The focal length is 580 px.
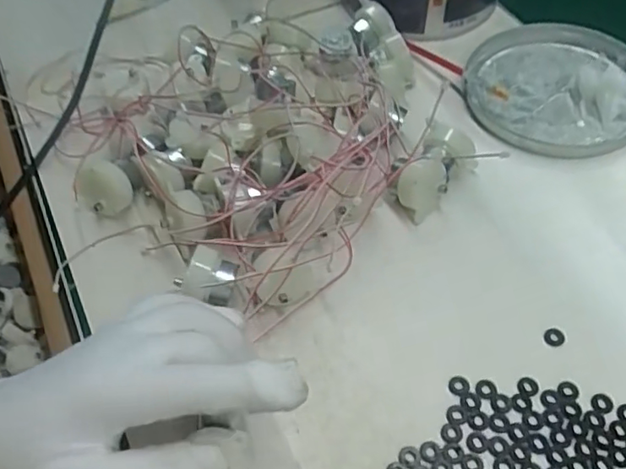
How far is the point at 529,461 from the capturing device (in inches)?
10.34

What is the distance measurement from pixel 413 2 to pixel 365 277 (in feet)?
0.803

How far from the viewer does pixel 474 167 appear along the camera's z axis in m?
0.381

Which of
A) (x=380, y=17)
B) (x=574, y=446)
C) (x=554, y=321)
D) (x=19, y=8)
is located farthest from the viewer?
(x=19, y=8)

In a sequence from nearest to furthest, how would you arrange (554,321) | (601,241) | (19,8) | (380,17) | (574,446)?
(574,446)
(554,321)
(601,241)
(380,17)
(19,8)

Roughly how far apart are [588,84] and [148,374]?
363mm

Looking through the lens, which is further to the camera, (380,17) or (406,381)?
(380,17)

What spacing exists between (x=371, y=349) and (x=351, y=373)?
0.060ft

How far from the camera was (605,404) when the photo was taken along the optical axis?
0.917ft

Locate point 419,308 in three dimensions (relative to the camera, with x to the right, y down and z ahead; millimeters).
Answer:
(61, 43, 322)

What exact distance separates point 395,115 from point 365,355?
0.528 ft

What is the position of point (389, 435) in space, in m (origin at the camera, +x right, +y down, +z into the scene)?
(0.038, 0.100, 0.274)

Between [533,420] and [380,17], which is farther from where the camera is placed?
[380,17]

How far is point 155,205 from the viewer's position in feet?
1.217

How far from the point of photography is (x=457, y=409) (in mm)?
280

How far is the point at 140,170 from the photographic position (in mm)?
364

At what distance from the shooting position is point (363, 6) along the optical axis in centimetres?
45.6

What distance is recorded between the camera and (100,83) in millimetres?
443

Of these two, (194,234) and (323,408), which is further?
(194,234)

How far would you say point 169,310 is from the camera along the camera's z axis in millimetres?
276

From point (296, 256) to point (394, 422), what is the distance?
0.327 feet

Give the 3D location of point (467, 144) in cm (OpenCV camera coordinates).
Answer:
(9.6, -5.4, 36.5)

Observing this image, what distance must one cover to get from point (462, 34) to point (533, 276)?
23.5 cm
